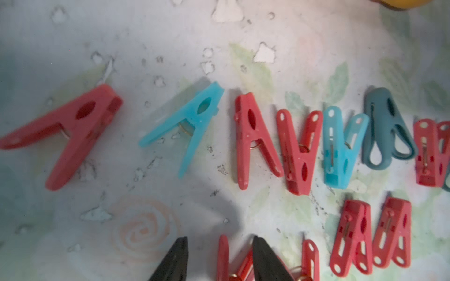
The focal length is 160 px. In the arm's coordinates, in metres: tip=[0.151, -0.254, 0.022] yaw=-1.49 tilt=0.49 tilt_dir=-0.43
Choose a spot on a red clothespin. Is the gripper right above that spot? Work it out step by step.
Red clothespin: at (83, 117)
Going straight down, the gripper lands at: (216, 229)
Gap right in the picture ≈ -0.071 m
Gap up in the picture ≈ 0.067 m
Picture right, in the arm's axes = (cos(yaw), sin(yaw)) = (cos(-1.49), sin(-1.49)) = (0.081, -0.997)
Picture up, in the arm's axes = (-sin(yaw), cos(yaw)) = (0.997, 0.081)
Move = gap right · picture right + gap up · picture up = -0.071 · (0.081, -0.997) + 0.067 · (0.997, 0.081) = (0.061, 0.076) m
New position = tip + move = (0.151, -0.254) + (0.061, 0.076) = (0.212, -0.178) m
Distance to move = √(0.061² + 0.076²) = 0.097 m
Lined up (within 0.02 m)? 0.097 ≥ 0.02, so no
